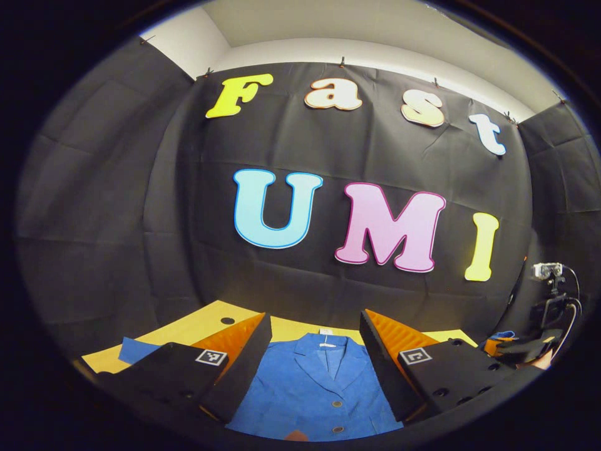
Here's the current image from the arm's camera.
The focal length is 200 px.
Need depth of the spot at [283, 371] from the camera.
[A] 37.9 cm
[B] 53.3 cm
[A]

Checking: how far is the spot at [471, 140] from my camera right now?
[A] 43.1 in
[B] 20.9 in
[B]

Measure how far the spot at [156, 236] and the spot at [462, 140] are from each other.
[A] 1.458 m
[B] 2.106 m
[A]

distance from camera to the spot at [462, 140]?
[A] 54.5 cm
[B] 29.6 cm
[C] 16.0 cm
[A]

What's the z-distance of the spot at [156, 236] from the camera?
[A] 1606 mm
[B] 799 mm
[B]

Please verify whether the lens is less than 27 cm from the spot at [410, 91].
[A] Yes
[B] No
[B]

